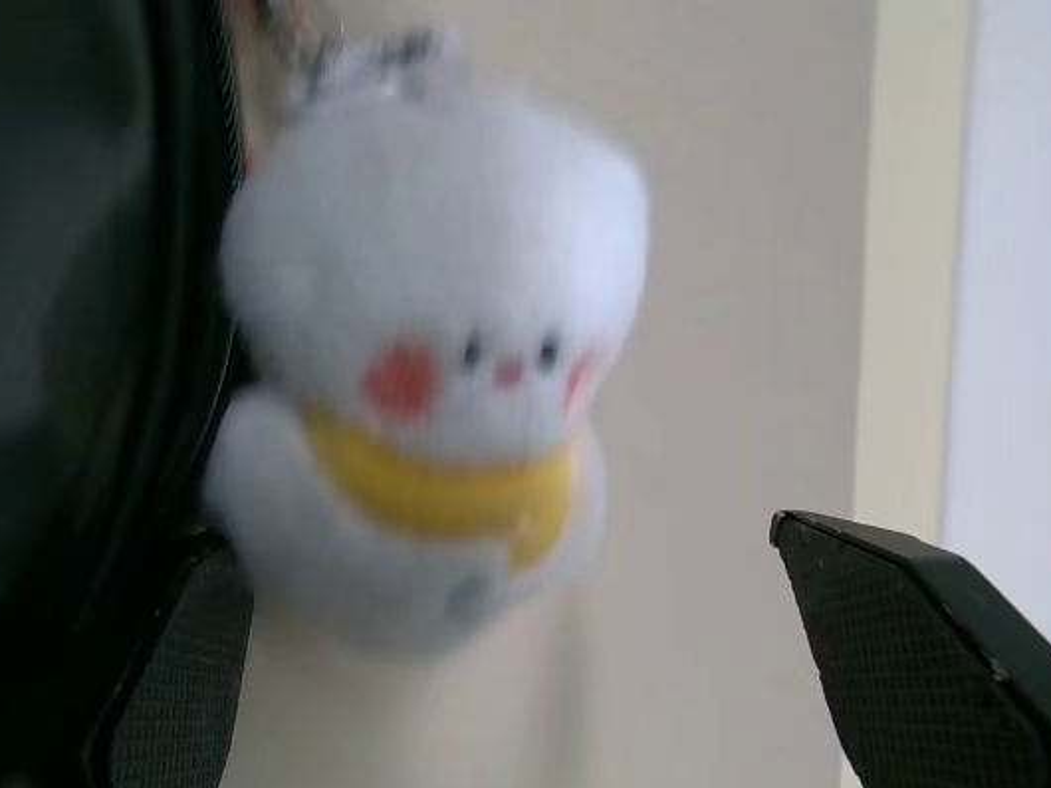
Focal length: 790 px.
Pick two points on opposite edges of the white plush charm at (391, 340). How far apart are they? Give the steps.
Physical size ≈ 4.4 cm
Endpoints: (233, 314), (602, 377)
Size in the image = √((602 - 233)² + (377 - 314)²) = 374 px
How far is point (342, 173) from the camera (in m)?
0.083
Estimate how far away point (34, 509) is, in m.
0.082
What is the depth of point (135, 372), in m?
0.087
